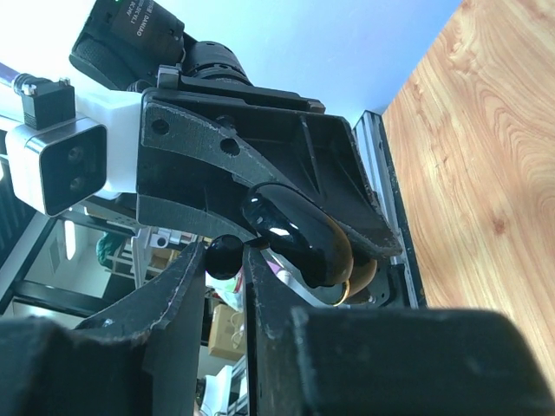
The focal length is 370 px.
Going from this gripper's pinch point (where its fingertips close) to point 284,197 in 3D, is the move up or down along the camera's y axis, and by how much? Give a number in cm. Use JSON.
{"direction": "up", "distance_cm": 2.1}

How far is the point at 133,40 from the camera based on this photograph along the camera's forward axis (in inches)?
8.38

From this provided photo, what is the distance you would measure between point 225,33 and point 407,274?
1.633 feet

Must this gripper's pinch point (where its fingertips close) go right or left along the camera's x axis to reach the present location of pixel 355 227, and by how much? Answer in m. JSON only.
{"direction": "right", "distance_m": 0.052}

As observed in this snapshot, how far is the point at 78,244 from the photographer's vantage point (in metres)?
4.133

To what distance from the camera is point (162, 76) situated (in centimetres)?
16.6

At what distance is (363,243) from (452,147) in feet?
1.264

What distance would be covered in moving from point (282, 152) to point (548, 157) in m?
0.286

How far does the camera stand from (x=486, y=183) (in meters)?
0.408

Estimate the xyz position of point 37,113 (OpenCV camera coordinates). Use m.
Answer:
(-0.106, -0.042, 0.154)

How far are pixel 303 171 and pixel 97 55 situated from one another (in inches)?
5.79

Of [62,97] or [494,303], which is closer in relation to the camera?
[62,97]

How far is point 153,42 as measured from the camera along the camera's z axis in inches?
8.67

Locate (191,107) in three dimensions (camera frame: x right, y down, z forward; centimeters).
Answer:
(-4.0, -4.6, 16.8)

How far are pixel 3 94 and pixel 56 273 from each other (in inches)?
150.25

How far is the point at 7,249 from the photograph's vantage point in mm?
3629

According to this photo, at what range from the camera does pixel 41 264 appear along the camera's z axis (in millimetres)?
3872

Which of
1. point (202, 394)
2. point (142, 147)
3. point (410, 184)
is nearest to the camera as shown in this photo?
point (142, 147)

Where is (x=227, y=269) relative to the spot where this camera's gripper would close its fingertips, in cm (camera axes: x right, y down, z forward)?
(0.2, 0.6, -0.7)

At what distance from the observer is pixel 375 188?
2.050 ft

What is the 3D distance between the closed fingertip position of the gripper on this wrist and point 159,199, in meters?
0.059

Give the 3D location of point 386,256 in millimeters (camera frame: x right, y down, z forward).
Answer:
(42, 19, 148)

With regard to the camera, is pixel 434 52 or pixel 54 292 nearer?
pixel 434 52

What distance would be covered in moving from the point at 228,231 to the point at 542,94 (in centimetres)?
35.1

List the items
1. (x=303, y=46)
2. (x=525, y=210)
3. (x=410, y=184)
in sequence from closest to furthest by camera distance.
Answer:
(x=525, y=210), (x=410, y=184), (x=303, y=46)

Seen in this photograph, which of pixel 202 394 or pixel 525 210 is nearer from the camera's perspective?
pixel 525 210

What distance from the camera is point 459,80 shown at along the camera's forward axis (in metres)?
0.504
